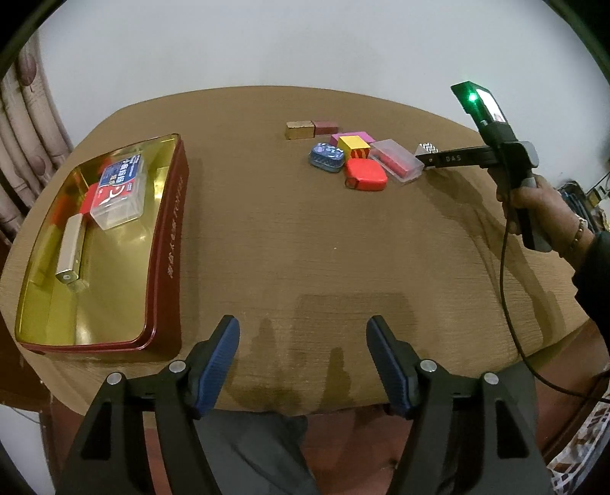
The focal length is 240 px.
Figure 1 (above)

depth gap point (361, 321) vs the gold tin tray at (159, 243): 0.024 meters
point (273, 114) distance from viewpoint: 0.326 meters
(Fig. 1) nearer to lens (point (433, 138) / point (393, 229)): Point (393, 229)
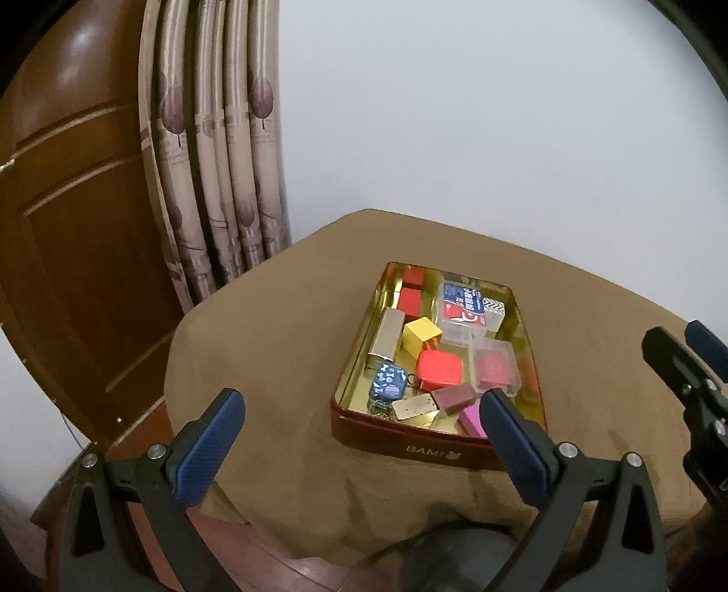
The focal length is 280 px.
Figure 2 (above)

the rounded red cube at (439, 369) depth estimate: 0.240 meters
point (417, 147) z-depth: 0.554 meters
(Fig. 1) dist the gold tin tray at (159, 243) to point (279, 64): 0.466 meters
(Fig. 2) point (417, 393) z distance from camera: 0.238 meters
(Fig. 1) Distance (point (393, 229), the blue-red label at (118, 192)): 0.274 meters
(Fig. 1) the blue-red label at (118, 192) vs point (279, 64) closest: The blue-red label at (118, 192)
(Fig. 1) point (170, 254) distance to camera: 0.161 meters
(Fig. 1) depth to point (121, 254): 0.174 meters
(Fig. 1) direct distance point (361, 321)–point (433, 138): 0.387 meters
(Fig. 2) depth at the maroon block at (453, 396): 0.209 meters
